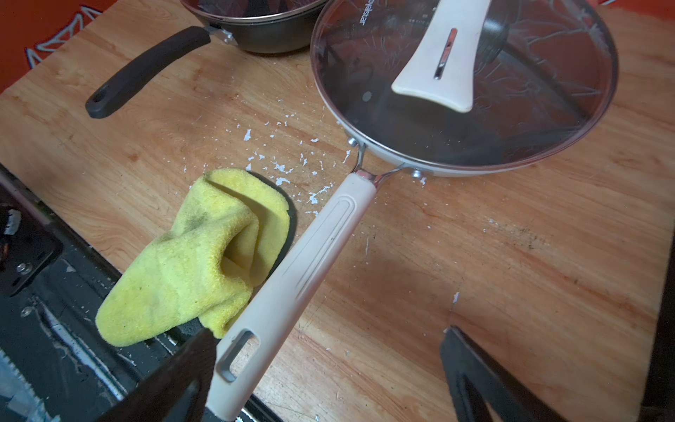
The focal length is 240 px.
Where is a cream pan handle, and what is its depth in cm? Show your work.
Pixel: (270, 315)
Opposite edges: (266, 281), (305, 306)
Apparent size = √((305 - 266)² + (306 - 281)²) = 46 px
Actual size ≈ 3.0 cm
Depth = focal length · actual size / apparent size = 240 · 3.0 / 46 = 15.7 cm
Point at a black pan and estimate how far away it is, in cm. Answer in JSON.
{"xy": [265, 27], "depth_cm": 31.9}
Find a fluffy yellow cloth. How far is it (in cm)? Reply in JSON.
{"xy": [195, 274], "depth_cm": 21.6}
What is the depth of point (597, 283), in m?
0.244
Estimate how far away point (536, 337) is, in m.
0.232
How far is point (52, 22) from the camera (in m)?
0.486
